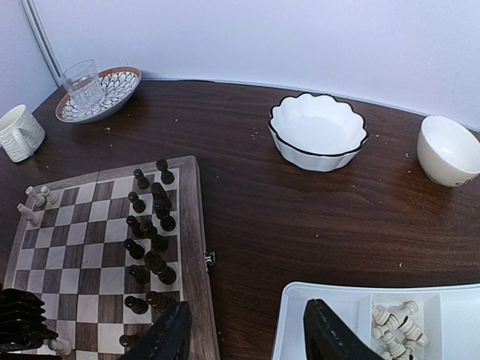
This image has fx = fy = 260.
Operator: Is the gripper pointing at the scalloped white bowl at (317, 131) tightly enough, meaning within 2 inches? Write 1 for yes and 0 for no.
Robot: 0
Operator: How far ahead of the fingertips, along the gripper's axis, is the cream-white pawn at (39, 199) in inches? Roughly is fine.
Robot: approx. 7 inches
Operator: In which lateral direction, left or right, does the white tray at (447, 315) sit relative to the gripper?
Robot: right
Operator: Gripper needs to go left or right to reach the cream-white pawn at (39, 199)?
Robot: left
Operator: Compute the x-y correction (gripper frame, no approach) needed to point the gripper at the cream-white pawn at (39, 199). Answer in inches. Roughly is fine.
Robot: left: 12 inches; down: 2 inches
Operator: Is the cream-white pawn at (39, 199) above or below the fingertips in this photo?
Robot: above
